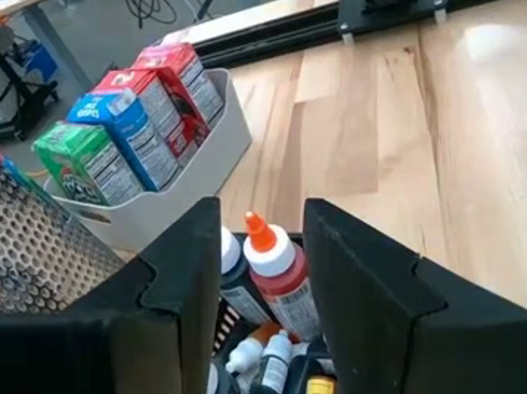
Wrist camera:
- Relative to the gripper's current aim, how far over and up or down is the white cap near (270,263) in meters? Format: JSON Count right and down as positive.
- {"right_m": 0.017, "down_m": 0.101}
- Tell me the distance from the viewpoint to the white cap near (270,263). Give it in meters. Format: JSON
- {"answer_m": 0.268}
